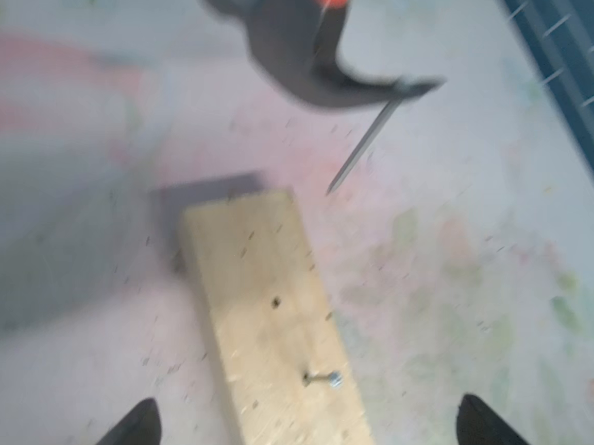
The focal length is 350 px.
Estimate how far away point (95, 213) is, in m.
0.229
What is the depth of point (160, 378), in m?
0.217
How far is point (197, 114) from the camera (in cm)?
27.9
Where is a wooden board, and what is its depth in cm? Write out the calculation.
Location: (300, 430)
Edge pixels: (218, 371), (338, 334)
Size in the image = √((338 - 218)² + (371 - 334)²) = 126 px
Actual size ≈ 7.8 cm
Distance = focal length × actual size / size in the image = 350 × 7.8 / 126 = 21.7 cm
